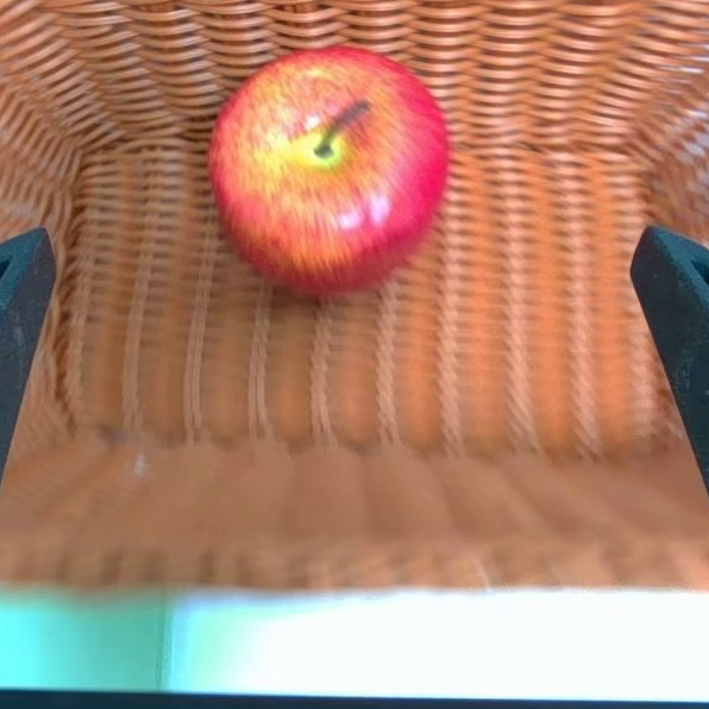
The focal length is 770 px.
The physical width of the apple near 328,142 comes out to 73 mm.
The orange basket near 413,433 sits 279 mm from the camera.
In this image, the depth of the apple near 328,142 is roughly 232 mm.
